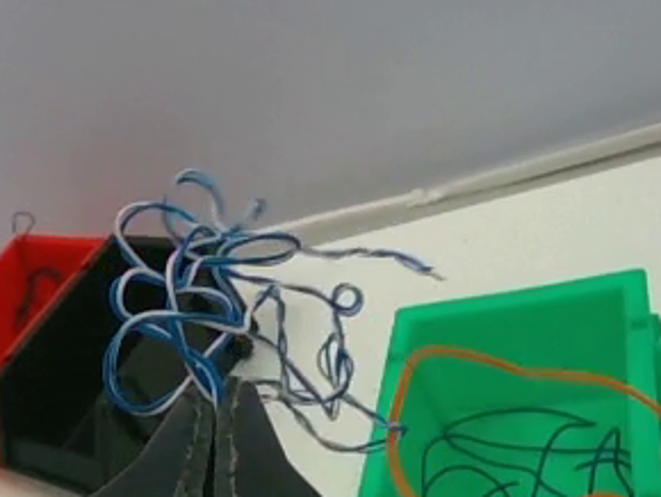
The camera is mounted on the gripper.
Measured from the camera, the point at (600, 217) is 569 millimeters away.
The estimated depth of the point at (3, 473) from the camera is 623 millimeters.
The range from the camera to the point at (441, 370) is 456 millimeters.
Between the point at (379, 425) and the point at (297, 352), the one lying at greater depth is the point at (297, 352).
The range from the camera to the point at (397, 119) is 653 millimeters.
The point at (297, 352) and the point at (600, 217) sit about 208 millimeters from each other.
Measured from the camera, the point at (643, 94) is 614 millimeters away.
